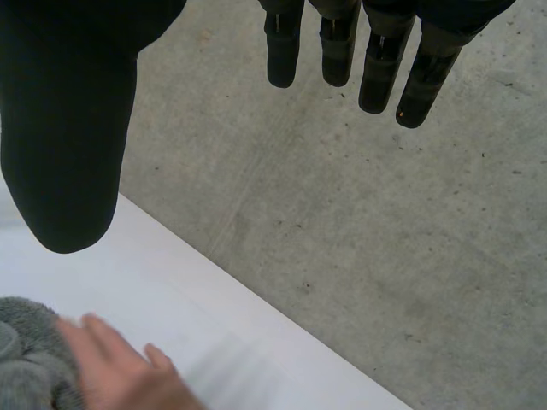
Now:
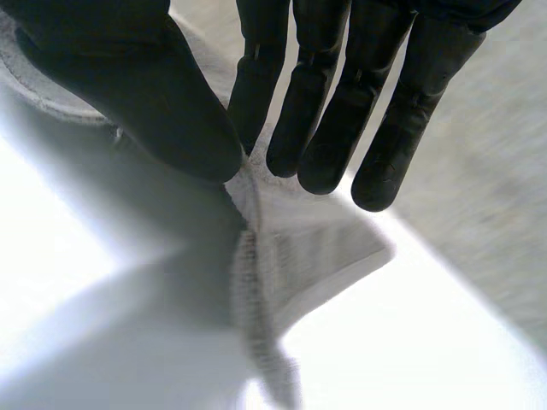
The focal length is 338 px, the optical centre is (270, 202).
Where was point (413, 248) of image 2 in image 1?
[350, 380]
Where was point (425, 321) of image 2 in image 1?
out of view
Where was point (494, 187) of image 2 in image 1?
[406, 307]
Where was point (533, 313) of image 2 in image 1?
out of view
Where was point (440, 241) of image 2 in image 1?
[374, 364]
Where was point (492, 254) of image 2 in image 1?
[421, 370]
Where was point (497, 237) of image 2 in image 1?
[420, 352]
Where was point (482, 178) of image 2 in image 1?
[394, 300]
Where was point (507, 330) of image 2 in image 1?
out of view
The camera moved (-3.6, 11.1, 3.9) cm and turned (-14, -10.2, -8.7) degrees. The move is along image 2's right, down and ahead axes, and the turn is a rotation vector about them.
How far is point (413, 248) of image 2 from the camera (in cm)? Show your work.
In image 1: (350, 380)
Lens distortion: small
Without the rotation = (350, 380) rotated by (14, 10.2, 8.7) degrees = (385, 305)
Shift in y = 305 - 248 = 57 px
Pixels from centre = 305 - 202 = 103 px
Depth = (focal length * move down - pixels from centre * move ahead) / shift = (338 * 11.1 - 103 * 3.9) / 57 = (3751.8 - 401.7) / 57 = 3350.1 / 57 = 58.8 cm
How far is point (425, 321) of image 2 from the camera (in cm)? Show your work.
In image 1: out of view, so can't triangulate
Depth by eye ≈ 45.5 cm
